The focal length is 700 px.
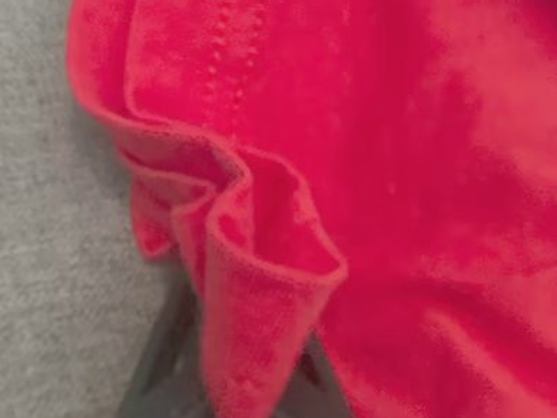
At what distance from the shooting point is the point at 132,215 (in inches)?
3.88

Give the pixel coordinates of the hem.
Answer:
(249, 254)

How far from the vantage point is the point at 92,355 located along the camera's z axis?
0.09m

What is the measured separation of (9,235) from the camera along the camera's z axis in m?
0.09

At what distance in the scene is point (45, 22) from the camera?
0.365 ft

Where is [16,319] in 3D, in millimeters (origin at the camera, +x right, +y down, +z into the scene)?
(-34, 14, 88)

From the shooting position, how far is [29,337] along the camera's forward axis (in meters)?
0.09

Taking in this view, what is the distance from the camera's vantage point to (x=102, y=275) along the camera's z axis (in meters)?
0.09

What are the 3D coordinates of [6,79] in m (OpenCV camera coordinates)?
(-0.041, -0.020, 0.104)

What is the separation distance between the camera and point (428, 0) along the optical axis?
107 millimetres

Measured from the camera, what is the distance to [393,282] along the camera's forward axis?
9.5 cm
